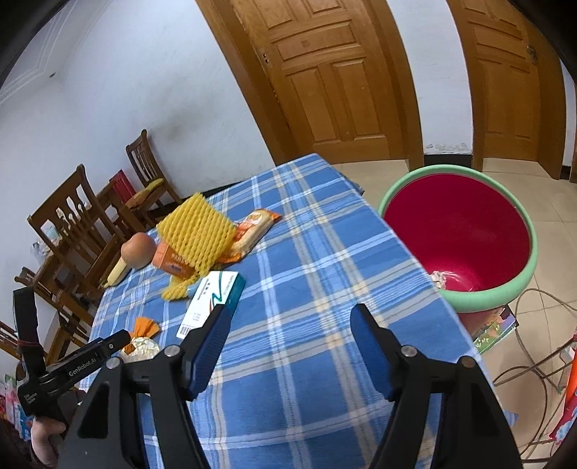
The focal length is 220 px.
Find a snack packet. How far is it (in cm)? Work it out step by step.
Position in the image: (249, 232)
Opposite edges: (220, 263), (268, 210)
Apparent size = sqrt((268 - 220)^2 + (263 - 210)^2) = 72 px
True size: about 9.8 cm
Distance from the camera = focal length * true size / apparent size = 220 * 9.8 / 72 = 29.9 cm
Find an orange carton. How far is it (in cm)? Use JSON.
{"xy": [165, 259], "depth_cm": 24.1}
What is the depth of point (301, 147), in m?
1.531
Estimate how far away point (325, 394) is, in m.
0.137
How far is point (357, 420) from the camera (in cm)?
11.5
